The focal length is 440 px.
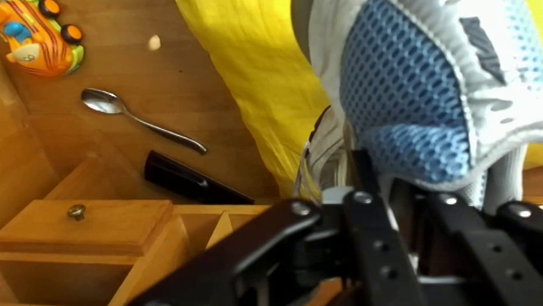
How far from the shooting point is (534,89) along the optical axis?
123 mm

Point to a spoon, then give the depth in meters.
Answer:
[144, 121], 0.706 meters

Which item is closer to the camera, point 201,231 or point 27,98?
point 201,231

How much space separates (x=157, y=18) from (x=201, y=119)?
0.529 ft

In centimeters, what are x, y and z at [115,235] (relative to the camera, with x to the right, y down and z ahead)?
(-18.1, 9.6, 52.9)

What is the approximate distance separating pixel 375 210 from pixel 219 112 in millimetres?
569

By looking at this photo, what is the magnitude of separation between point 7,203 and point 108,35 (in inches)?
12.19

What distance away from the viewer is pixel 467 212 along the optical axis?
0.389ft

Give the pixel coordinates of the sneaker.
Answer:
(408,72)

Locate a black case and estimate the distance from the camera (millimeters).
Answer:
(192, 180), 726 millimeters

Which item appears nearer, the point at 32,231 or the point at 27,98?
the point at 32,231

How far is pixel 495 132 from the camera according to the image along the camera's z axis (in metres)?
0.12

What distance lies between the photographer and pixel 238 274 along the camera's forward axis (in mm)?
96

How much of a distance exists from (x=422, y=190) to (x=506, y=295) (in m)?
0.06

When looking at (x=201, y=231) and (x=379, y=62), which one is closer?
(x=379, y=62)

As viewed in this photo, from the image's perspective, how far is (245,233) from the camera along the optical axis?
111 mm

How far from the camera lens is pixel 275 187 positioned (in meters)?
0.73

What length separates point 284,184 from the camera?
24.29 inches

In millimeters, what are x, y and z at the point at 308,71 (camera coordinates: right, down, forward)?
(41, -90, 483)

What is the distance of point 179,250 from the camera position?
57.6 centimetres

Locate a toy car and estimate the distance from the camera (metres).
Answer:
(39,35), 0.610 metres
